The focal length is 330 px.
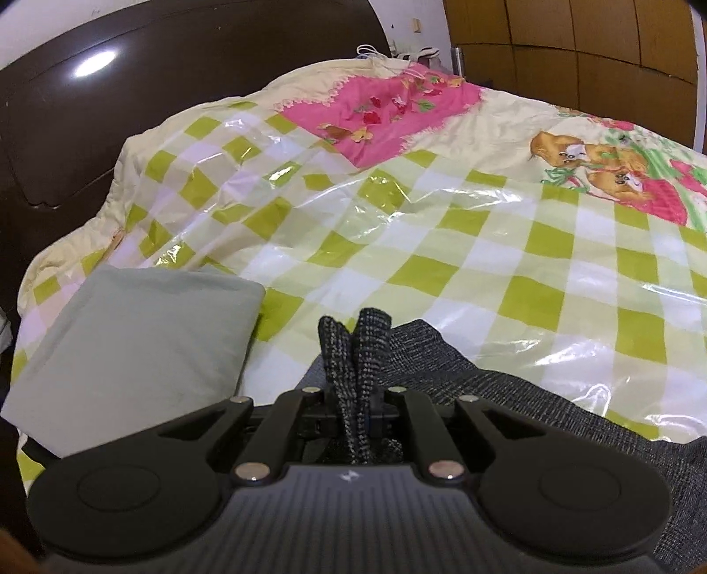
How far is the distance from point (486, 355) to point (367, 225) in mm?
228

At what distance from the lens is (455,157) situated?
0.52 metres

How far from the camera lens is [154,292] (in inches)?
10.56

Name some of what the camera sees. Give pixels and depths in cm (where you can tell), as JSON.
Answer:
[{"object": "bed", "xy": [441, 229], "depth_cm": 37.6}, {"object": "pants", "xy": [508, 397]}]

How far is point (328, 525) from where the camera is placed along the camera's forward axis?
4.2cm

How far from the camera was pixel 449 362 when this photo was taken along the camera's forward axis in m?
0.19

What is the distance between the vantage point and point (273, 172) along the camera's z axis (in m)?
0.52

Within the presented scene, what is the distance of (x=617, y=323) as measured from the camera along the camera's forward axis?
0.717ft

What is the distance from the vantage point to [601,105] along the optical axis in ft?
4.37

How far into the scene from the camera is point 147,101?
58.6 cm

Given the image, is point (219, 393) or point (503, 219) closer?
point (219, 393)

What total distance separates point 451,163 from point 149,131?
58.6 cm

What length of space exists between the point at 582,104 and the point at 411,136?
1.73m

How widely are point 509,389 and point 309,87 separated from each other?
75.7cm

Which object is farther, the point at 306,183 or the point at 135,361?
the point at 306,183

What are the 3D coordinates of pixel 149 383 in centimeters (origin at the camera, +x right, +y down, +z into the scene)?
(-14.9, 7.0, 20.1)

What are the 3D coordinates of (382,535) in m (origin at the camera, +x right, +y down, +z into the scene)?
(0.005, 0.038, 0.040)

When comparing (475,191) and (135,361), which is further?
(475,191)
